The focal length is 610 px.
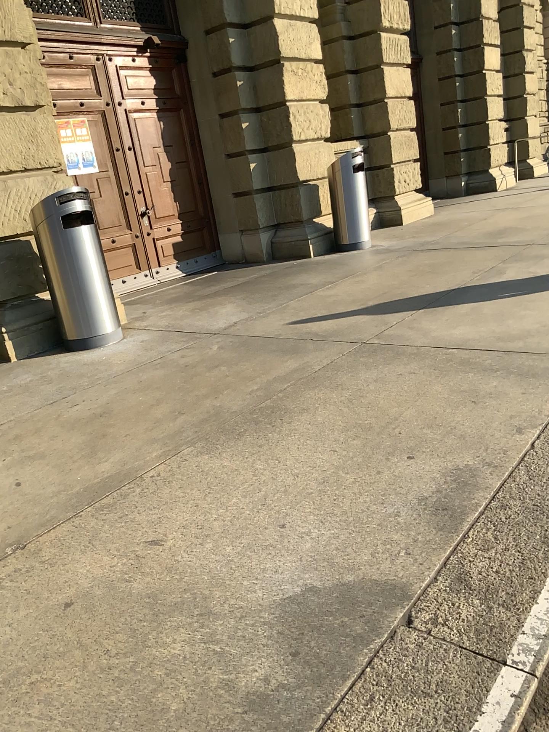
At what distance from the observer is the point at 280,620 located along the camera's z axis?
166cm

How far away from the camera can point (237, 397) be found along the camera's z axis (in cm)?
332

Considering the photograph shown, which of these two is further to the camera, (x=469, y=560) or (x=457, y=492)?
(x=457, y=492)

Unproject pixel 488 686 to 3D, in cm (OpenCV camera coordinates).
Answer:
(49, 74, 137)

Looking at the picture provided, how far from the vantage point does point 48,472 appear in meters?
2.81

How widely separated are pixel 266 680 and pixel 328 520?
27.2 inches

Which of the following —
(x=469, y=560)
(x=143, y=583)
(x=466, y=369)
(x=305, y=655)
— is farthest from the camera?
(x=466, y=369)

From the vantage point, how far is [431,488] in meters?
2.19

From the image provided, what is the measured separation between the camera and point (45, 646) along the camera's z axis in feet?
5.60

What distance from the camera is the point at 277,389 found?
3354 millimetres

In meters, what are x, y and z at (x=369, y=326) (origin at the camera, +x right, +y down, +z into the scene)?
(0.68, -0.23, 4.28)

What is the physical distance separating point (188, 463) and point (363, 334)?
1.85m

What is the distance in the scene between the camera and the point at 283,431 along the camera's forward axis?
9.28 feet

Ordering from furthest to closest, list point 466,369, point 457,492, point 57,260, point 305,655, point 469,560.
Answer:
point 57,260, point 466,369, point 457,492, point 469,560, point 305,655

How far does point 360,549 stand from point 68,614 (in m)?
0.91

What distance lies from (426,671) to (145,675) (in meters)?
0.70

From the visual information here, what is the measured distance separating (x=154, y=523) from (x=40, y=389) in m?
2.08

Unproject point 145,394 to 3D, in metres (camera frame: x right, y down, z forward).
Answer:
(-0.75, 0.22, 3.59)

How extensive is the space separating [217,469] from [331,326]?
2.06 m

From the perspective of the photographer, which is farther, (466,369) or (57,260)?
(57,260)

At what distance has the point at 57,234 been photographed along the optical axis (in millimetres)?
4820

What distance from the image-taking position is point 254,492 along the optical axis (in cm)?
235

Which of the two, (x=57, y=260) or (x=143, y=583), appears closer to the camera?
(x=143, y=583)
